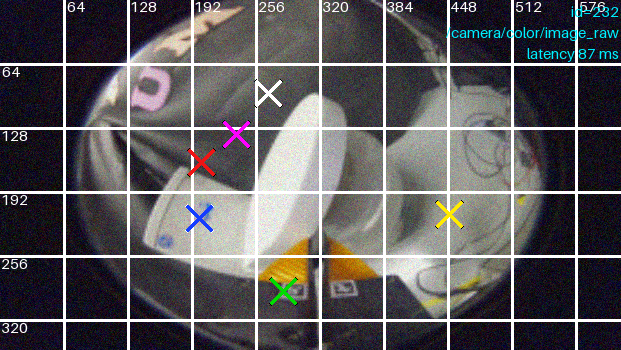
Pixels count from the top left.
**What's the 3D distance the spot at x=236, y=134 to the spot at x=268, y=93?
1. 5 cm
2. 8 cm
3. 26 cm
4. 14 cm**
3. 26 cm

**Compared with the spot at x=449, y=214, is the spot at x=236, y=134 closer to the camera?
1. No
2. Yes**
1. No

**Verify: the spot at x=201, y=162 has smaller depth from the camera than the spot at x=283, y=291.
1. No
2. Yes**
1. No

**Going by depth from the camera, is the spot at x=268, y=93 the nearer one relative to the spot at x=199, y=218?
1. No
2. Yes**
1. No

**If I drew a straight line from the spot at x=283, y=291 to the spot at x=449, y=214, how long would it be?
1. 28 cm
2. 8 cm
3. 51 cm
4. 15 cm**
3. 51 cm

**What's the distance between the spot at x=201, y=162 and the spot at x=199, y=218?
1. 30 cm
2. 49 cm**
2. 49 cm

